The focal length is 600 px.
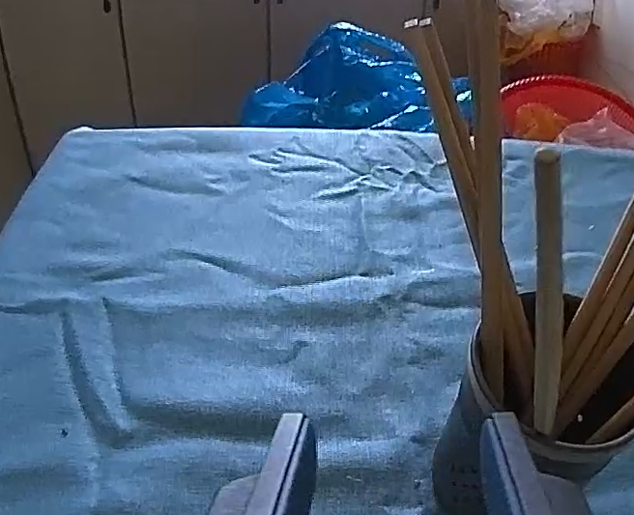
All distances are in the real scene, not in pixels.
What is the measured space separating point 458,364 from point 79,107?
1440 mm

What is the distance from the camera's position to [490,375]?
224mm

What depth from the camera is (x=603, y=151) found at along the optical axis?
1.784ft

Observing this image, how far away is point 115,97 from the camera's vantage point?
1475 mm

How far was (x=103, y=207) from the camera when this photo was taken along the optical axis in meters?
0.456

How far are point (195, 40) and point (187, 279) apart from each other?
114.1 centimetres

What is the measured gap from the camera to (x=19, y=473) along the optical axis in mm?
282

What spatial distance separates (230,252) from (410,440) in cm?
18.8

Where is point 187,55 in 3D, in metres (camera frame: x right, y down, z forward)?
(-0.331, -0.499, 1.402)

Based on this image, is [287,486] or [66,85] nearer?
[287,486]

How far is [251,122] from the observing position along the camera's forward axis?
2.638 ft

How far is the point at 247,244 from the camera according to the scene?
0.427 m

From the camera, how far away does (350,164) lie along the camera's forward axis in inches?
19.88

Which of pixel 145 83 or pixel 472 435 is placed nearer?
pixel 472 435

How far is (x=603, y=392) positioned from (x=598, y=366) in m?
0.014

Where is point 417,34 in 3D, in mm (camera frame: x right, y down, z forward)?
(32, -74, 185)

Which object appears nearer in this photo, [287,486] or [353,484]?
[287,486]

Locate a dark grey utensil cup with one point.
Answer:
(551,436)
